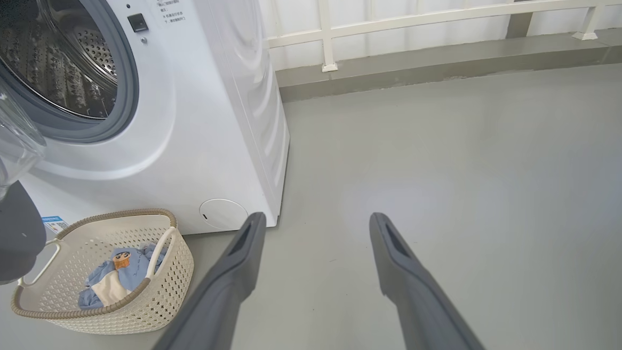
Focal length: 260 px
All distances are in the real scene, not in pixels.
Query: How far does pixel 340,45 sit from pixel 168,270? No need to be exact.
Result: Around 114 centimeters.
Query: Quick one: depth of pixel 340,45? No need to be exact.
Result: The camera is 121 centimeters from pixel 340,45.
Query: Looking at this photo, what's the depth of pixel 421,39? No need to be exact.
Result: 120 centimeters, roughly.
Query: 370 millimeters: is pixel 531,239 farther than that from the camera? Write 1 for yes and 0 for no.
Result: 1
